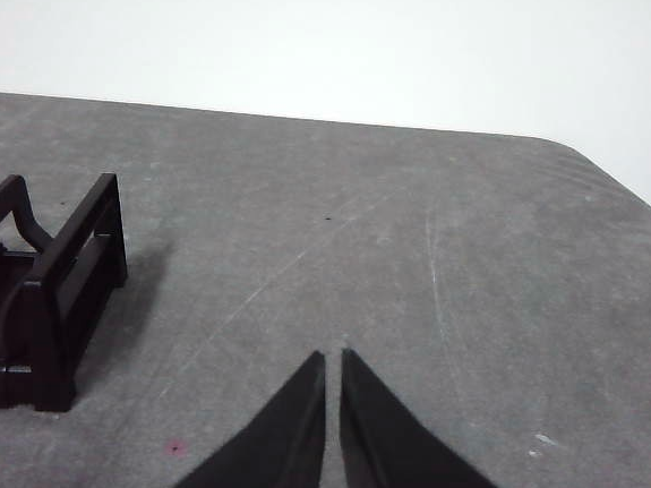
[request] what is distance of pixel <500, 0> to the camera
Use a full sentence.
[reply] Pixel <500, 0> is at a depth of 65.3 centimetres.
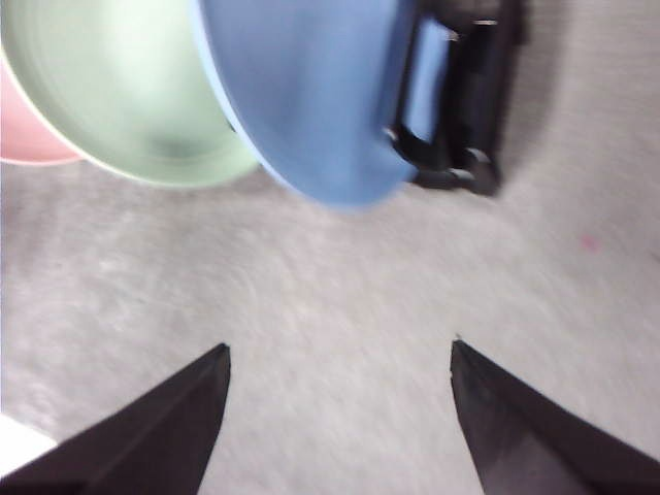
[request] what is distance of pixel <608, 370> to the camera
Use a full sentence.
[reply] Pixel <608, 370> is at a depth of 26.9 centimetres.
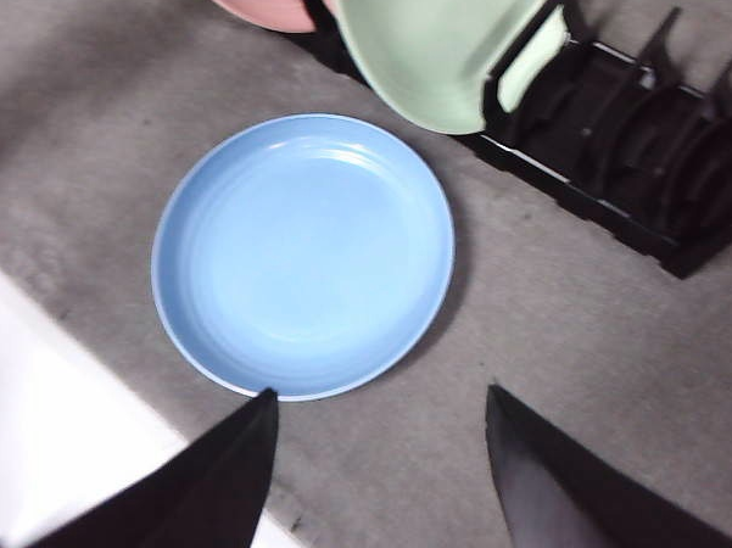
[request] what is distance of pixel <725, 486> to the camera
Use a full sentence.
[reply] Pixel <725, 486> is at a depth of 30.9 centimetres.
